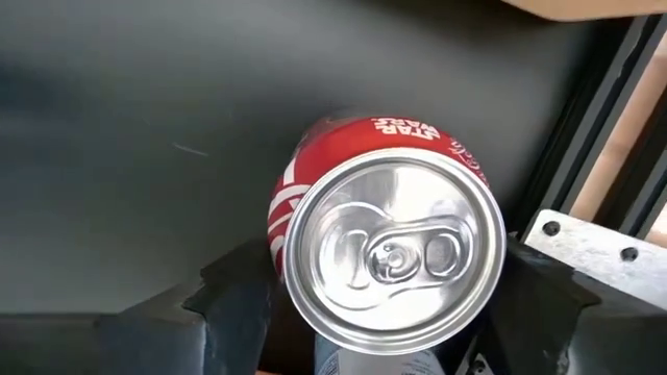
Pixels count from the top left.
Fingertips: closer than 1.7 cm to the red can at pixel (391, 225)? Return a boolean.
false
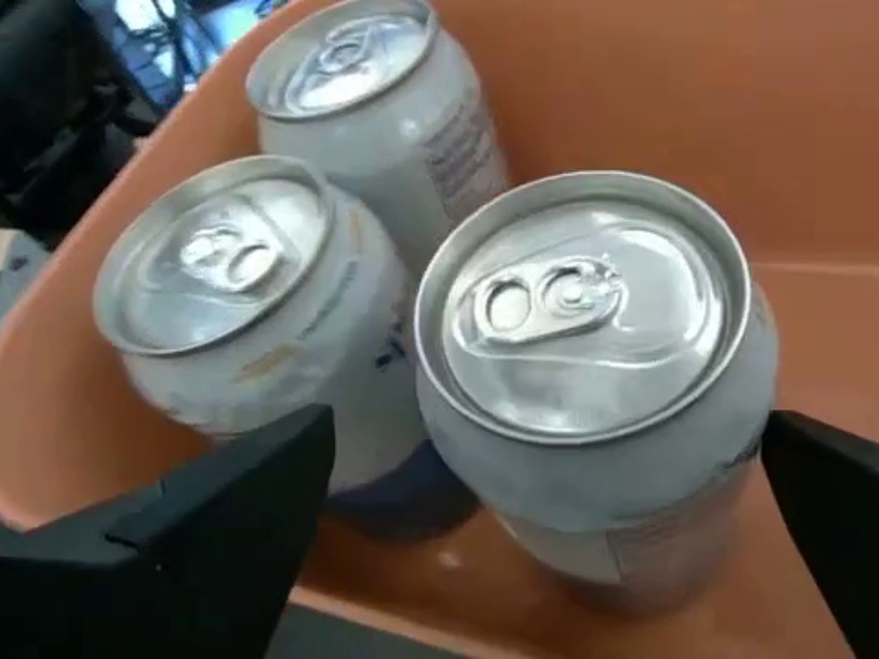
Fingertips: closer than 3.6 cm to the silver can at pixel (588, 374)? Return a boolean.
true
